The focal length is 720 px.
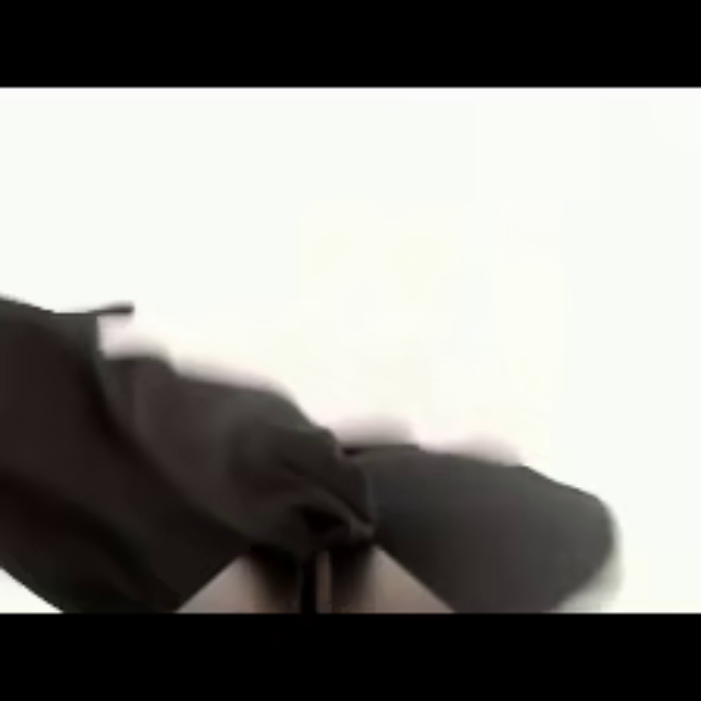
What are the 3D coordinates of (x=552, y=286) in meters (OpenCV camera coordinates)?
(0.162, -0.068, 0.470)

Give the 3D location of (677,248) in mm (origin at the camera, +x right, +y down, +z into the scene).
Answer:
(230, -87, 445)

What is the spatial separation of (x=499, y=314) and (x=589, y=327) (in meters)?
0.057

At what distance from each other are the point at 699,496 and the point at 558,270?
16.2 cm

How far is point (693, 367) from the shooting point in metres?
0.435

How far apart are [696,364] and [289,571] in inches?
14.67

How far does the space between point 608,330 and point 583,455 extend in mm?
81

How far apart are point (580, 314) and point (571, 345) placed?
0.069 feet

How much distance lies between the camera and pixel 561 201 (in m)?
0.474

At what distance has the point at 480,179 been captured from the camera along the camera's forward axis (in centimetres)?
49.3

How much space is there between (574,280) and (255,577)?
38.5 centimetres

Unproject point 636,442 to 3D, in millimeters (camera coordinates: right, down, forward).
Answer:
(204, 33, 441)

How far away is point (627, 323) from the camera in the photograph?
1.478 ft

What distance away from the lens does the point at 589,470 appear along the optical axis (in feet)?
1.466

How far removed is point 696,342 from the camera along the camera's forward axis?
43.5 centimetres

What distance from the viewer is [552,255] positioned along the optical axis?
0.472 metres

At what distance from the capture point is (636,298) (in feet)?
1.476

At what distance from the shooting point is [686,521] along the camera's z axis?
16.73 inches
